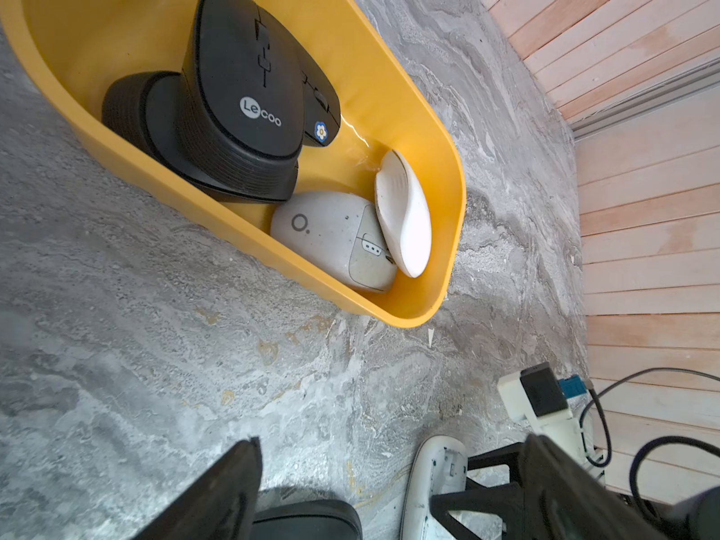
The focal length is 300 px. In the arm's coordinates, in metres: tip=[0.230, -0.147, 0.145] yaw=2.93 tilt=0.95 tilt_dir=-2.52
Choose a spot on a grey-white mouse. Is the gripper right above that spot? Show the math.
Grey-white mouse: pixel (326, 223)
Where the gripper would land: (247, 390)
Offset right in the picture ≈ 0.029 m
Offset up in the picture ≈ 0.100 m
Picture right, in the arm's axes = (cos(yaw), sin(yaw)) = (cos(2.93), sin(2.93)) = (-0.978, 0.210)
Picture up, in the arm's axes = (-sin(yaw), cos(yaw)) = (-0.210, -0.978)
Move = offset right * picture right + offset up * picture up = 0.029 * (-0.978, 0.210) + 0.100 * (-0.210, -0.978) = (-0.049, -0.092) m
Goal = tip + move = (0.230, -0.147) + (-0.049, -0.092) = (0.181, -0.239) m
Length of the move = sqrt((-0.049)^2 + (-0.092)^2) = 0.104 m
Lined up (within 0.02 m)? 0.104 >= 0.02, so no
